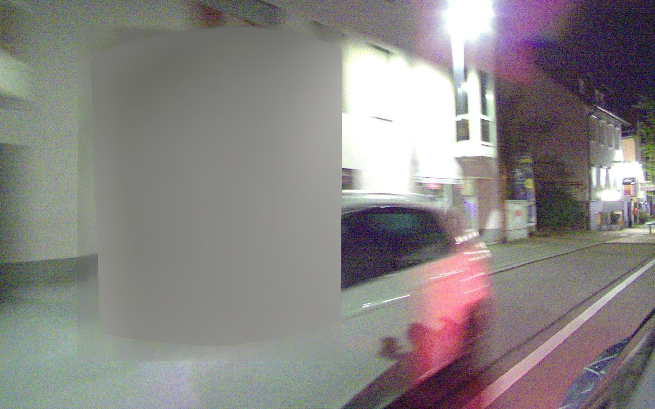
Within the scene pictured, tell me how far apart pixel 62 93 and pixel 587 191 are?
79.8ft

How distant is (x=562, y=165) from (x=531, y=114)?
199 inches

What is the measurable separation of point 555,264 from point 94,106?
34.1ft

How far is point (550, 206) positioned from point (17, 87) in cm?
2176

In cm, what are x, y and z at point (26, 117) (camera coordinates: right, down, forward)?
(-408, -110, 466)

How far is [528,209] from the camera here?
1477 centimetres

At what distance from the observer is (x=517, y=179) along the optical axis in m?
17.1

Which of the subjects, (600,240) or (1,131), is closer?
(1,131)

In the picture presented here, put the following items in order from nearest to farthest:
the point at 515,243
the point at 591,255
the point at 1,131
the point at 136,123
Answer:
the point at 1,131 → the point at 136,123 → the point at 591,255 → the point at 515,243

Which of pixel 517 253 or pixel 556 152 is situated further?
pixel 556 152

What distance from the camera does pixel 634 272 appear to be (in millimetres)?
7579

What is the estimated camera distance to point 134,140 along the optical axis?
5461mm

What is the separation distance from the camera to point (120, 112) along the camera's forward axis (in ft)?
17.6

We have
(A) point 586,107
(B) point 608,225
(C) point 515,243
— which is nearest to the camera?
(C) point 515,243

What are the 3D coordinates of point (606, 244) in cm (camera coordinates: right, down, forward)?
(1072, 161, 1280)

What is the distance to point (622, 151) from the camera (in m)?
24.5

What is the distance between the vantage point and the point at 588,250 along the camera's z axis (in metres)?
11.2

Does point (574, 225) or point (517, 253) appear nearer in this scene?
point (517, 253)

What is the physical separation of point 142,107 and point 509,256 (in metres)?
9.58

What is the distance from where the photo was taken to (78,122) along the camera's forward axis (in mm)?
5022

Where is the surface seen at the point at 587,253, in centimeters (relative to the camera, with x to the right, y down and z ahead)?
(825, 158, 1056)

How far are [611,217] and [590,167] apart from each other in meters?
4.38

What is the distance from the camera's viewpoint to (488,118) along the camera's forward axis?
11.3 metres
